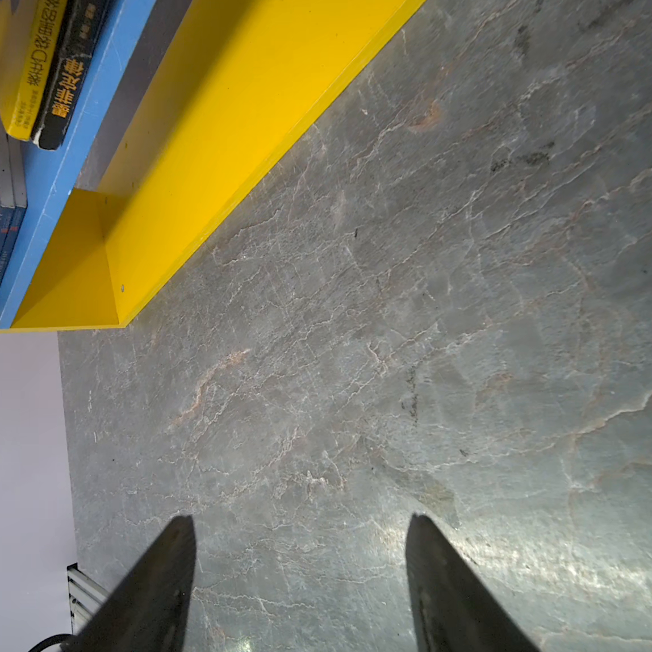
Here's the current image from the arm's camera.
In the picture, is moving to the black book seen at column 45, row 131 from the centre a move away from or towards the right edge?
away from

Hooking the black book seen at column 45, row 131 and towing it rightward across the picture would take it which way, toward the centre or away from the centre?
toward the centre

Suppose the yellow-cover book seen at column 18, row 17 gets flicked horizontally so it crosses the whole picture before leaving. Does it go left or right?
right

